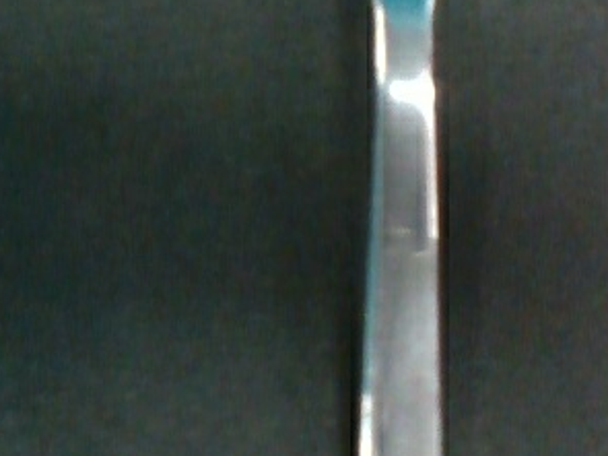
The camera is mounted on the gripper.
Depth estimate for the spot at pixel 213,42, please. 16.1 cm
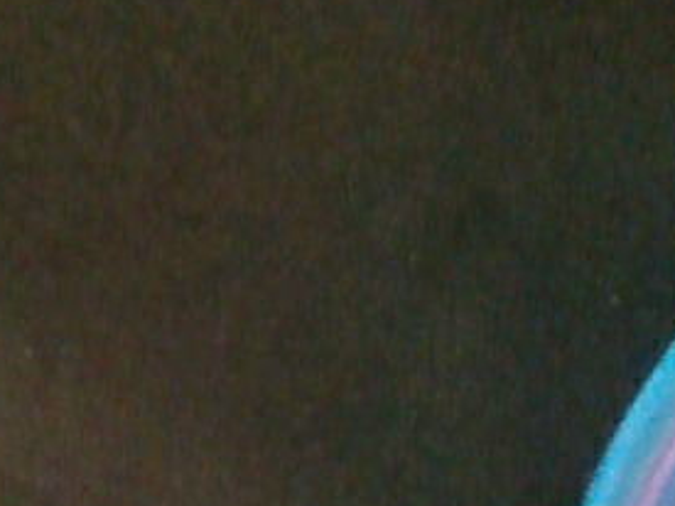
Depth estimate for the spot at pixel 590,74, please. 18.0 cm
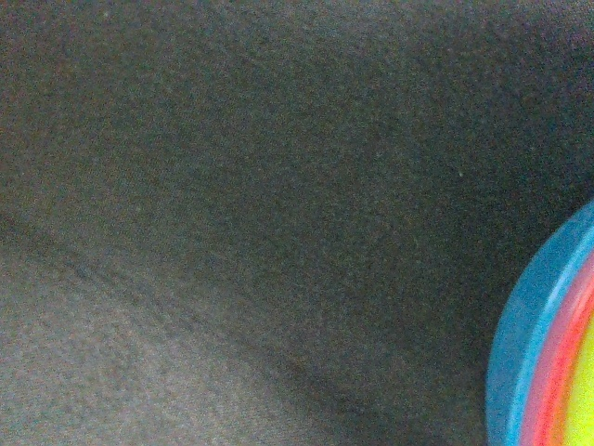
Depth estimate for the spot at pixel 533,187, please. 12.1 cm
